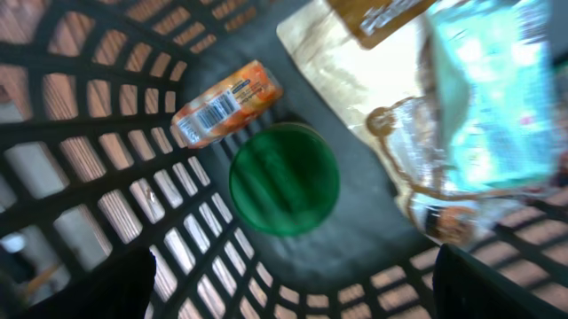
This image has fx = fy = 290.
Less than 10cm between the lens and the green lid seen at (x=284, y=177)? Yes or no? no
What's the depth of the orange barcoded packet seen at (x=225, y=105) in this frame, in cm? It's 19.4cm away.
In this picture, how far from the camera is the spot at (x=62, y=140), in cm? Estimated at 13.6cm.
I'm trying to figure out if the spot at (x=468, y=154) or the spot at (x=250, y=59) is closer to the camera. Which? The spot at (x=468, y=154) is the nearer one.
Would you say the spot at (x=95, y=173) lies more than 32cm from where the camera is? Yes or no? no
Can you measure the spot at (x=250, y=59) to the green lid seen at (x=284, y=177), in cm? Straight line: 11.9cm.
